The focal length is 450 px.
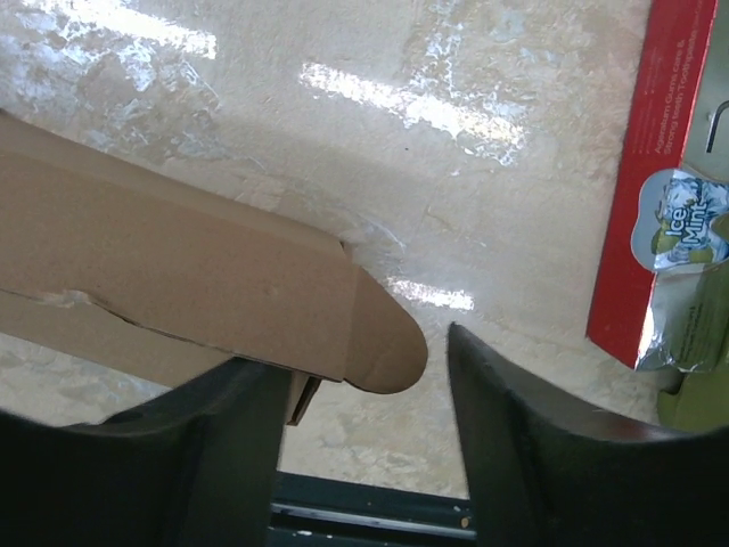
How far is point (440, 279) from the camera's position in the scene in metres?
0.252

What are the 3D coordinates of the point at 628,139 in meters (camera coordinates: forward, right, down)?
(0.234, 0.134, -0.074)

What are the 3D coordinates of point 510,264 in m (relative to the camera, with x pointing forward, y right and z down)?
(0.253, 0.077, -0.009)

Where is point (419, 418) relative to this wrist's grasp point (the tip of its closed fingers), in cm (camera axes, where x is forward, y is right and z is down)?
(12.8, 3.0, 6.8)

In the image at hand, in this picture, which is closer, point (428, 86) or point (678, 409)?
point (428, 86)

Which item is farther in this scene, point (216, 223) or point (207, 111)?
point (207, 111)

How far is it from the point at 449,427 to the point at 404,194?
0.486 feet

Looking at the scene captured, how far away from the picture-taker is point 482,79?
8.80 inches

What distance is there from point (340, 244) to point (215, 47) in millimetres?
111

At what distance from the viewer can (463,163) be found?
23.5 centimetres

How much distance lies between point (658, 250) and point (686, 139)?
0.051m

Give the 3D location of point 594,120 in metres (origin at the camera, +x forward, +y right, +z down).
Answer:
(0.233, 0.116, -0.084)

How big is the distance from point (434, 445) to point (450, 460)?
0.017 metres

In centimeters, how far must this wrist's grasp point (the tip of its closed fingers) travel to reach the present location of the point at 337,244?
9.0

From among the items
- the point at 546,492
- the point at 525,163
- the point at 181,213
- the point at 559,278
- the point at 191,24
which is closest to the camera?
the point at 546,492

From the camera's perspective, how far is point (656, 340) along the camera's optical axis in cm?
22.5

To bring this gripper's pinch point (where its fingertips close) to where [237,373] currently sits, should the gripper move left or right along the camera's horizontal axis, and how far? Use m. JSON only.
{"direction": "left", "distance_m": 0.029}

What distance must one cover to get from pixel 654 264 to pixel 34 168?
25.6 cm

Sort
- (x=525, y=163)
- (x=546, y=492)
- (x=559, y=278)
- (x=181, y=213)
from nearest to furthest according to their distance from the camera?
1. (x=546, y=492)
2. (x=181, y=213)
3. (x=525, y=163)
4. (x=559, y=278)

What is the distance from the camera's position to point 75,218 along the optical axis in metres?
0.131

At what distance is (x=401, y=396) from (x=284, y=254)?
158mm

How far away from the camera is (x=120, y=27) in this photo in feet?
0.672

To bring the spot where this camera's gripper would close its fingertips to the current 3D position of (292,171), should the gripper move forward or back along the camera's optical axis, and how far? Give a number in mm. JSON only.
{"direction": "forward", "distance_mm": 80}

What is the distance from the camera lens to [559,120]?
232 mm

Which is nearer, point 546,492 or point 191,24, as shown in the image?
point 546,492

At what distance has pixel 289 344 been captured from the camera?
0.126 metres

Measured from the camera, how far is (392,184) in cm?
23.5
